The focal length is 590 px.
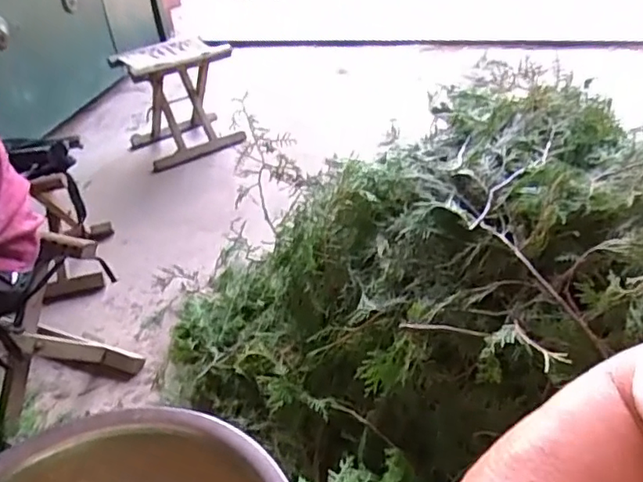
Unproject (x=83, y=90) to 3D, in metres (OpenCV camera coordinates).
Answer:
(-0.738, -0.466, 1.821)

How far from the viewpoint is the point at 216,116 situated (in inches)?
66.80

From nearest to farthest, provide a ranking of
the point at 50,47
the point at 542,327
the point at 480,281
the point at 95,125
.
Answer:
the point at 542,327, the point at 480,281, the point at 50,47, the point at 95,125

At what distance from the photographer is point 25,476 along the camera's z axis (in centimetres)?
70.7

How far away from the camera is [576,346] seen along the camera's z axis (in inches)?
23.30

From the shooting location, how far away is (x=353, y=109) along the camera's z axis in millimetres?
1836

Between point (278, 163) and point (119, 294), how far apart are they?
17.52 inches

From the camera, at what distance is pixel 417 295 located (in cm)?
70.2

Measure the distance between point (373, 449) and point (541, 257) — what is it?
0.29 m

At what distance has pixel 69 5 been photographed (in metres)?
1.76

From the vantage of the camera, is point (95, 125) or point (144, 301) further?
point (95, 125)

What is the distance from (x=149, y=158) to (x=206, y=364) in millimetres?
841

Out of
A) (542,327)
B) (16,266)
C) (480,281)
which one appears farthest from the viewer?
(16,266)

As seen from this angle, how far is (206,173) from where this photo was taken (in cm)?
148.7

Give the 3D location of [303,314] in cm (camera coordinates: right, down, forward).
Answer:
(-2.4, 10.0, 79.7)

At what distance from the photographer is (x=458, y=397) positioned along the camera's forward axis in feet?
2.12

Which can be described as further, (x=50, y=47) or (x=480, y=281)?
(x=50, y=47)

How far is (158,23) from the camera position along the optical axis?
91.85 inches

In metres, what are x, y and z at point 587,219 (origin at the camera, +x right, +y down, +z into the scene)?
(0.298, -0.024, 0.661)

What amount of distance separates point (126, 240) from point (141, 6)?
4.025 ft

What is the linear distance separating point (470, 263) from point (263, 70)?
134.3 centimetres

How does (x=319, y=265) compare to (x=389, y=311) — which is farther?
(x=319, y=265)

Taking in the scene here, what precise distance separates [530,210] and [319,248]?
0.29 m
